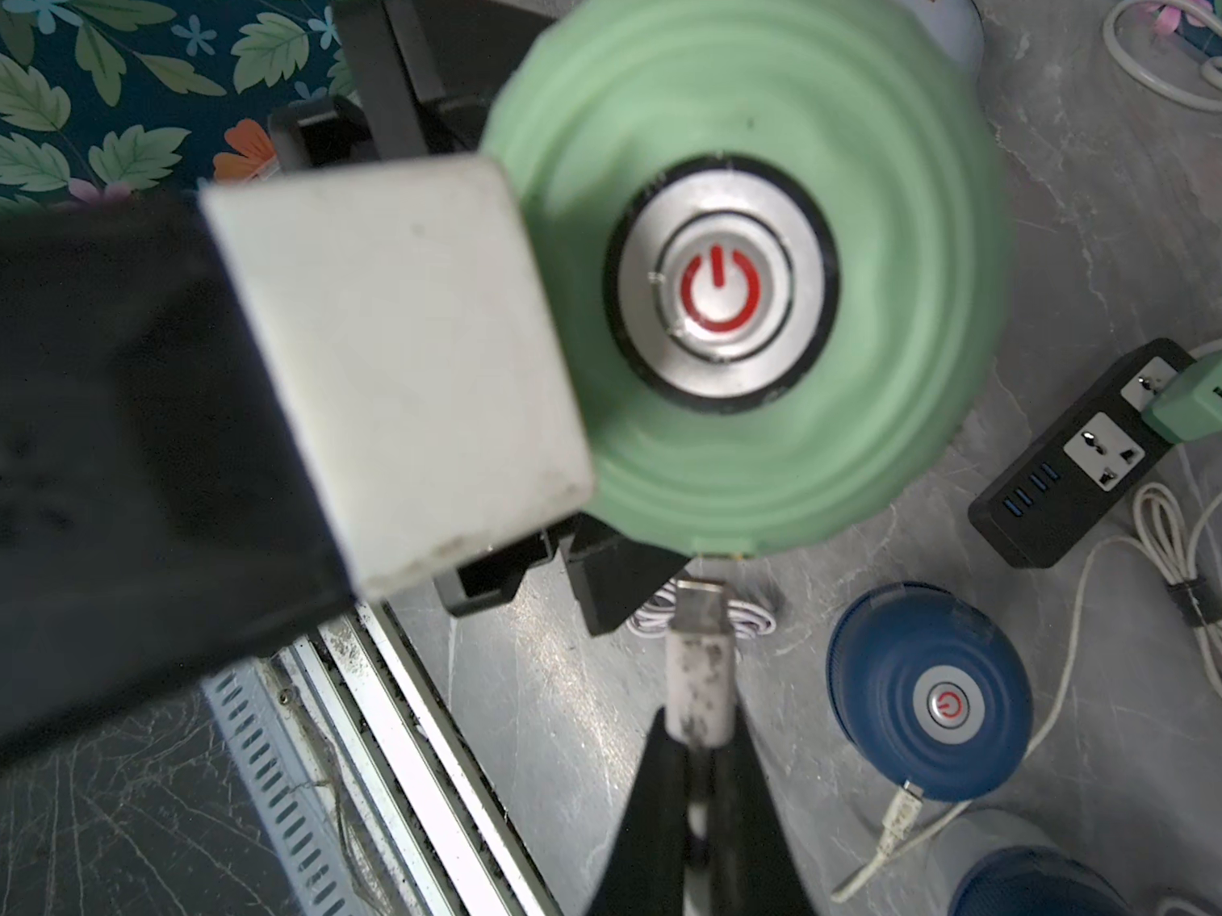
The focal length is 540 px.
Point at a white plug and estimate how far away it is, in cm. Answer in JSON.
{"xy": [700, 668], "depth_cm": 8.0}
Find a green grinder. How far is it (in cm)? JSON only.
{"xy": [888, 207], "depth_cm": 6.7}
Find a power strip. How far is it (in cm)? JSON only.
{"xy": [1073, 458], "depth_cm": 32.9}
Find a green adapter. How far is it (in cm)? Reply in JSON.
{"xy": [1200, 399], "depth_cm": 28.8}
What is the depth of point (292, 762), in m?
0.374
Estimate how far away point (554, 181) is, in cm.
7.0
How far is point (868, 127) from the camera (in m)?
0.065
